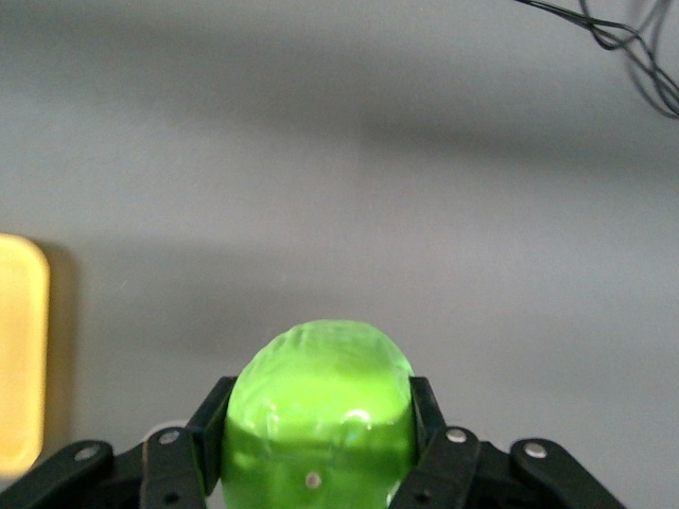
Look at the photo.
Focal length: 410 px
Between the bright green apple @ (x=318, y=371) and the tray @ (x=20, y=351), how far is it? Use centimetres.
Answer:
around 48.7 cm
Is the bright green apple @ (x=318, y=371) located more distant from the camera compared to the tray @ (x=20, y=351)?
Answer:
no
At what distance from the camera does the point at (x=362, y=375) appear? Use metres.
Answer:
around 0.127 m
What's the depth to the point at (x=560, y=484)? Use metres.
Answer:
around 0.091 m
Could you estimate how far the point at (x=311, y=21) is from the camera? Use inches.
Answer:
around 15.6 in
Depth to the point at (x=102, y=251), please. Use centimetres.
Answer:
around 43.7 cm
